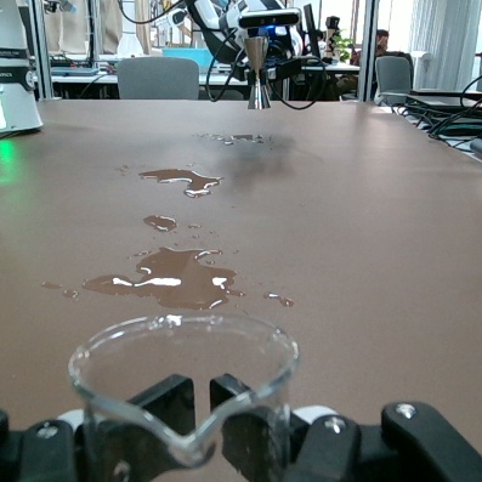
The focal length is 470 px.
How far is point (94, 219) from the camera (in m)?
0.585
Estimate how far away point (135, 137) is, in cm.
105.1
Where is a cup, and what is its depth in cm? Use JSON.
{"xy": [183, 391], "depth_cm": 13.8}
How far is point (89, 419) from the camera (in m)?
0.107
